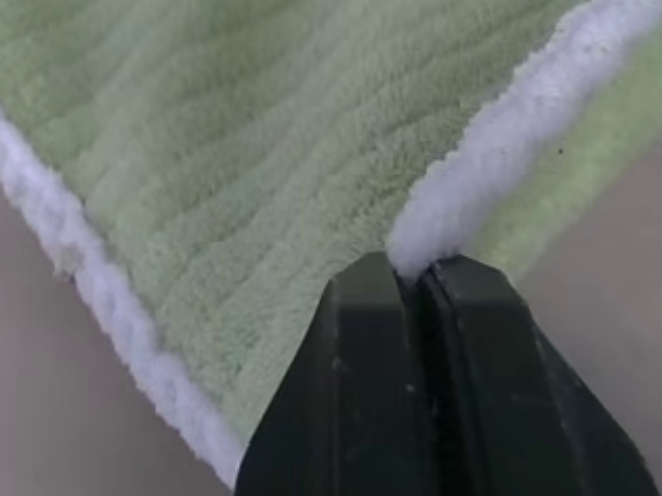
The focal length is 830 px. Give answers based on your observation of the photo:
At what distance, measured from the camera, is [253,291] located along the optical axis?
0.422ft

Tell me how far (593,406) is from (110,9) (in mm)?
126

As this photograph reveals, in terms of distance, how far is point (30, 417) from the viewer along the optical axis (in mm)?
164

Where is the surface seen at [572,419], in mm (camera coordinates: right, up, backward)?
(19, -13, -65)

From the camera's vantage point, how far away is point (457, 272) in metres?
0.081

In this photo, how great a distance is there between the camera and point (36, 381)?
0.163 metres

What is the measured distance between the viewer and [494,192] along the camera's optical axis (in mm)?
86

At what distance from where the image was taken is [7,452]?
0.164 m

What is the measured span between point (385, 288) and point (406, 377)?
0.52 inches

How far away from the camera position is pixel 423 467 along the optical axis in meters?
0.061

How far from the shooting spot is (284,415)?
2.68 inches

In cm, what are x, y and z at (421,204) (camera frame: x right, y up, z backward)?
(0.9, 0.5, -8.6)

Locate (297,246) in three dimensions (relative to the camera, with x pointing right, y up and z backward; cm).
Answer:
(-0.5, 0.0, -12.8)

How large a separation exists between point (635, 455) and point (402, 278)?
0.094 ft

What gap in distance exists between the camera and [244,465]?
6.5 centimetres
